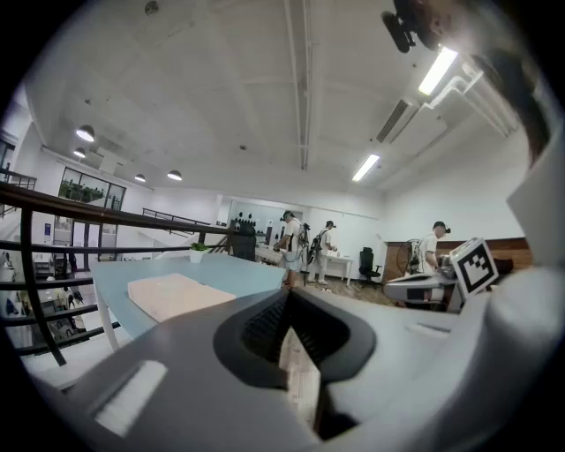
A string stretched from the folder at pixel (x=176, y=294) to the spot at pixel (x=380, y=241) would measure 5.18 m.
The range from the camera to the spot at pixel (x=393, y=167) is 2.90 m.
The folder at pixel (x=176, y=294) lies at roughly 0.34 m from the camera.
In camera coordinates, the spot at pixel (x=378, y=129) has a depth of 2.03 m.
The z-distance from the camera to the spot at pixel (x=289, y=344) is 1.16 m.
The camera sees the spot at pixel (x=372, y=143) at a depth of 2.45 m.
